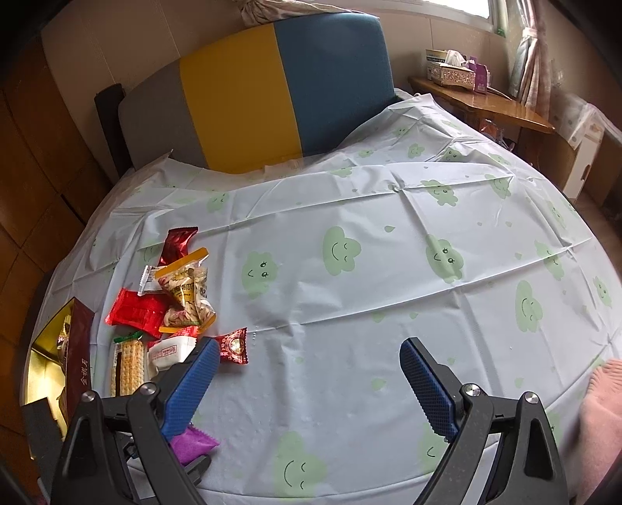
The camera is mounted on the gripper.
1. Give the depth of the point at <145, 108> relative to the camera.
Around 62.4 cm.
2. From where the camera stands, is the point at <396, 215> or the point at <385, 360> closer?
It looks like the point at <385, 360> is nearer.
3. Compute the depth of the point at <266, 209> in camera coordinates.
About 34.0 cm.
4. Is the point at <486, 258> further back in the scene than the point at <337, 152>? Return a boolean.
false
5. From the point at <396, 215>, how far is the point at <385, 360>?
Estimated: 18.5 cm.
6. Compute the norm of the vector from the point at <266, 209> to the point at <337, 152>.
It's about 45.1 cm.
7. In this picture, how far from the camera is the point at <173, 94>?
60.8 cm or so.
